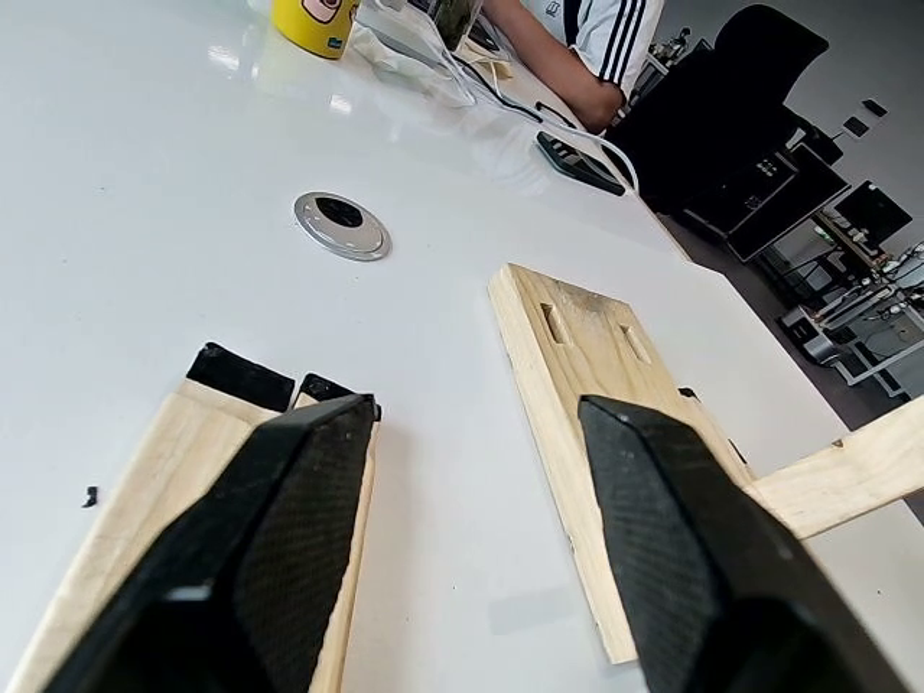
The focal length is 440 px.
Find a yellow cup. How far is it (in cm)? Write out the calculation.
Position in the image: (315, 25)
Edges: (279, 29), (350, 29)
Apparent span = 350 - 279 = 71 px
Physical span ≈ 6.4 cm
Depth = focal length · physical span / apparent span = 440 · 6.4 / 71 = 39.7 cm
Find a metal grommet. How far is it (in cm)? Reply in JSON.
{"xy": [344, 227], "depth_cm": 26.8}
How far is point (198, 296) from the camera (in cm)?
19.2
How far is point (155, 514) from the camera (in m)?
0.129
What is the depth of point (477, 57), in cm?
73.3
